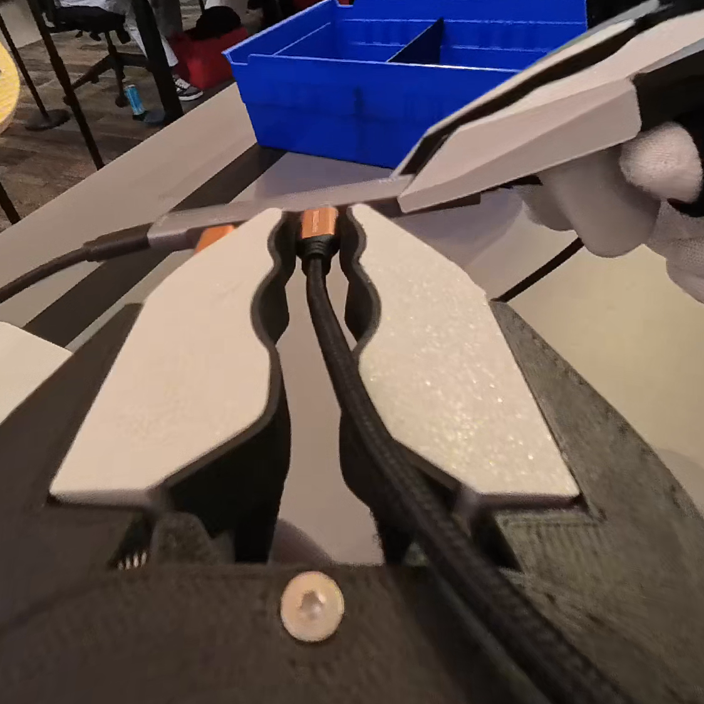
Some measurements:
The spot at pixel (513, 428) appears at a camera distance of 76mm.
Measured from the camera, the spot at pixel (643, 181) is 134mm away.
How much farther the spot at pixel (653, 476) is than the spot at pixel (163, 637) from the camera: 20mm.
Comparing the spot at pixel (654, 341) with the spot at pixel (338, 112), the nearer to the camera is the spot at pixel (654, 341).
